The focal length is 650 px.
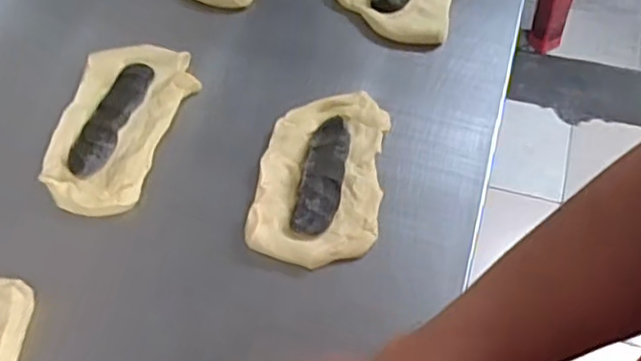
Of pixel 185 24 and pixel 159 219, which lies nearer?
pixel 159 219

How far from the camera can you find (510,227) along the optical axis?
60.99 inches

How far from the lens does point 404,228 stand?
2.001 feet

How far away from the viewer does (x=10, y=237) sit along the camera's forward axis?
2.104 feet

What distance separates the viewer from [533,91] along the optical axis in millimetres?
1774

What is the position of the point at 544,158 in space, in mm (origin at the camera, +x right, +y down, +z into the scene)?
(559, -54, 1631)

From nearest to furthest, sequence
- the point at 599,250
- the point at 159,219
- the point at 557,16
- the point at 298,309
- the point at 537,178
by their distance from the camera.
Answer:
the point at 599,250
the point at 298,309
the point at 159,219
the point at 537,178
the point at 557,16

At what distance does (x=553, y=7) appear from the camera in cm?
175.8

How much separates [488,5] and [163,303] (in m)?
0.50

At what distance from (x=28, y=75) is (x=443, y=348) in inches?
21.97

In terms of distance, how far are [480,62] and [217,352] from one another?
0.41m

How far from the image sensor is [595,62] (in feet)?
6.18

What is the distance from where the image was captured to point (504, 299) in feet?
1.31

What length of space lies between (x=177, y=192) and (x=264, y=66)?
0.581 feet

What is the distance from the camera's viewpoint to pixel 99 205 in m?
0.63

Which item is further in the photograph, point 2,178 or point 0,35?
point 0,35

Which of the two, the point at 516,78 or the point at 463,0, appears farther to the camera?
the point at 516,78

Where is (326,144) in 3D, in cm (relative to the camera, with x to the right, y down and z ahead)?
(0.6, -3.4, 62.6)

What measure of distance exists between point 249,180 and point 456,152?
209mm

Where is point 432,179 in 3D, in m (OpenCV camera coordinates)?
(0.109, -0.001, 0.638)

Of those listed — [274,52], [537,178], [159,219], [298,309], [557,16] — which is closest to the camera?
[298,309]

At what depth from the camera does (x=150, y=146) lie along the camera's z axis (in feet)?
2.16

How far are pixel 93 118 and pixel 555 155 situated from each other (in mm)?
1271
